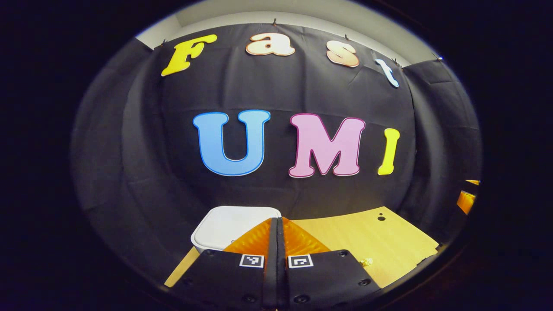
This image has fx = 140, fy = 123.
For point <311, 89> and point <199, 228>, how much farther from the camera is the first? No need to be exact. Answer in a sentence. -> The depth of point <311, 89> minus the depth of point <199, 228> comes out to 0.26 m.
What's the depth of point <268, 249> in this frame? No need to be exact. Answer in a sentence. -> Measured from the camera, point <268, 249> is 0.08 m away.
How far back from the lens is point <331, 62>? No need to be exact. Answer in a sentence. -> In camera coordinates, point <331, 62> has a depth of 0.48 m.
How far is point <246, 117> from where the picture was taken? No need to be exact. Answer in a sentence. -> The distance between the lens and point <246, 117> is 0.54 m.
Tell me if point <249, 135> is nearer to the camera than 0.2 m. (Y/N) -> N
What depth would a depth sensor at the camera report for point <322, 205>? No need to be exact. Answer in a sentence. -> The image puts point <322, 205> at a depth of 0.69 m.
